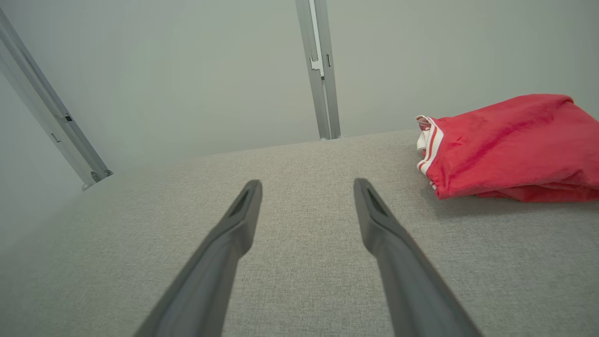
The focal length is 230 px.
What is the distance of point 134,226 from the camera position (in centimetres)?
35.8

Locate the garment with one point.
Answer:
(510, 148)

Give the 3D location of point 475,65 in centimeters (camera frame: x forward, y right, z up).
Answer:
(63.2, 49.3, 28.7)

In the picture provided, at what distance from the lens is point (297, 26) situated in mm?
651

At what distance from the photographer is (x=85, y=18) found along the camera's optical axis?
0.679 metres

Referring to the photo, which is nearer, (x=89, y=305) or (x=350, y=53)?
(x=89, y=305)

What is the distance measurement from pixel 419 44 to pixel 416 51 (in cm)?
1.9

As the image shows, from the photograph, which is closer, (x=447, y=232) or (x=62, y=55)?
(x=447, y=232)

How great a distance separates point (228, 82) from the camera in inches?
29.75

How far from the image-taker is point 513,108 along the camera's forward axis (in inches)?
11.39

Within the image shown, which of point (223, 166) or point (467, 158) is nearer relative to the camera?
point (467, 158)

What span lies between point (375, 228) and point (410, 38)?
718mm

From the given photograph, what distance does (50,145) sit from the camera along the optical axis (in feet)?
2.568

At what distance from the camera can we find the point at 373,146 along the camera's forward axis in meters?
0.425

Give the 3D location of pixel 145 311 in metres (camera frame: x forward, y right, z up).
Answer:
(0.237, -0.164, -0.154)

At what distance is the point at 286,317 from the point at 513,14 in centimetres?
84.7

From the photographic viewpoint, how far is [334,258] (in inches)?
9.47

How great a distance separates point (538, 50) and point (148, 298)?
3.253ft
